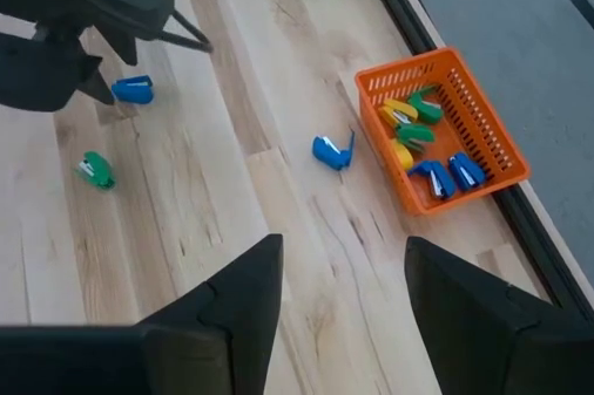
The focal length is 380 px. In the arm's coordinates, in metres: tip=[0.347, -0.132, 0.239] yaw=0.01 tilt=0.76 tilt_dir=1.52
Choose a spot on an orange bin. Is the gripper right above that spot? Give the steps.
Orange bin: at (468, 131)
Going straight down, the gripper lands at: (305, 315)
Gap right in the image ~ 0.167 m
Gap up in the image ~ 0.178 m
Image right, in the arm's axes = (cos(yaw), sin(yaw)) = (cos(0.01), sin(0.01)) = (1.000, 0.010)
Image up, in the arm's axes = (-sin(yaw), cos(yaw)) = (-0.010, 1.000)
Move = gap right * image right + gap up * image up = 0.167 * (1.000, 0.010) + 0.178 * (-0.010, 1.000) = (0.165, 0.180) m
Goal = tip + move = (0.347, -0.132) + (0.165, 0.180) = (0.512, 0.048) m
Distance to move = sqrt(0.165**2 + 0.180**2) = 0.244 m
Lined up (within 0.02 m)? 0.244 >= 0.02, so no
